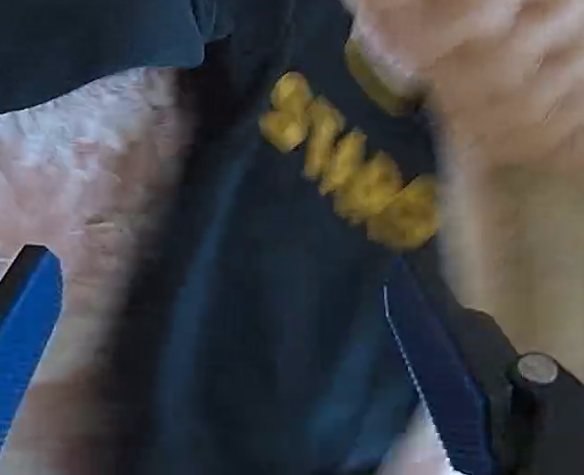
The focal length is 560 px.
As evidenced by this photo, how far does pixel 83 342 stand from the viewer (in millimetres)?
264

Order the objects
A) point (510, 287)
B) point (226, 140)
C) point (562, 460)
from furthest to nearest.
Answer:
point (510, 287) → point (226, 140) → point (562, 460)

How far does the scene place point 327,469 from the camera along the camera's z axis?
372 millimetres

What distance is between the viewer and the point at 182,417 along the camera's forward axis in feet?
0.986

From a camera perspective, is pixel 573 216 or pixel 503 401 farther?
pixel 573 216

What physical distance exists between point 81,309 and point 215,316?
0.085m

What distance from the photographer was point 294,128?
0.361m

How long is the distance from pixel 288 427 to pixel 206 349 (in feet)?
0.269

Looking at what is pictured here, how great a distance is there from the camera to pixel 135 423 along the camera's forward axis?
0.928 feet

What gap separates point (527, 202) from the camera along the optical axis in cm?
107.4

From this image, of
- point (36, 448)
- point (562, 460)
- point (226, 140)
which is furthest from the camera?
point (226, 140)

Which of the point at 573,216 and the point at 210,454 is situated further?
the point at 573,216

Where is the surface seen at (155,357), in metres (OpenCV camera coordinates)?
(-0.070, 0.065, 0.288)

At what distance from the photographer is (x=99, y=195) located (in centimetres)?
27.8

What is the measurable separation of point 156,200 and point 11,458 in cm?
16.4

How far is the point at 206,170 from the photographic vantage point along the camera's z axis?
1.079ft

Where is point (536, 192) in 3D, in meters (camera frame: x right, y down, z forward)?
(0.509, -0.073, 1.090)

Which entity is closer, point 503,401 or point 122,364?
point 503,401

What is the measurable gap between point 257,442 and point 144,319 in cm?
11.0

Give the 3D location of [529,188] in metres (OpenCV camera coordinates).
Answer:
(0.492, -0.081, 1.087)

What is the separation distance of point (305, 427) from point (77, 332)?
170 mm

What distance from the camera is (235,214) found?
13.20 inches

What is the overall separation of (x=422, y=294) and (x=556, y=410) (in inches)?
1.37
